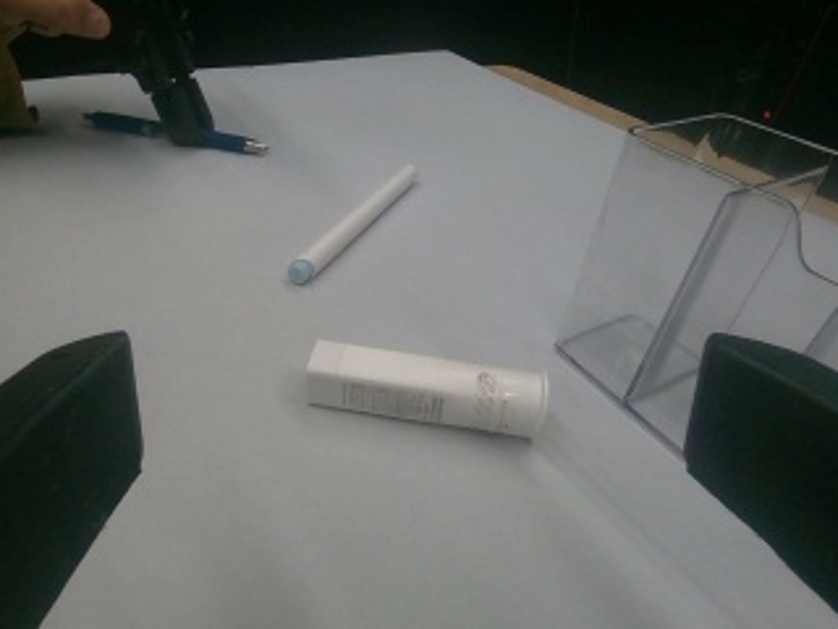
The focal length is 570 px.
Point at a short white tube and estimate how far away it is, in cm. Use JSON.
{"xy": [373, 381], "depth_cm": 21.0}
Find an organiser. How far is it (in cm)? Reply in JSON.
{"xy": [750, 237], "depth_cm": 17.1}
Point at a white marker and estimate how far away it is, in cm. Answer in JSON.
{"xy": [357, 221], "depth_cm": 32.4}
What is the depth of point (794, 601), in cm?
17.3
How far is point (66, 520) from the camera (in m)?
0.069
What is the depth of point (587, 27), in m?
1.358
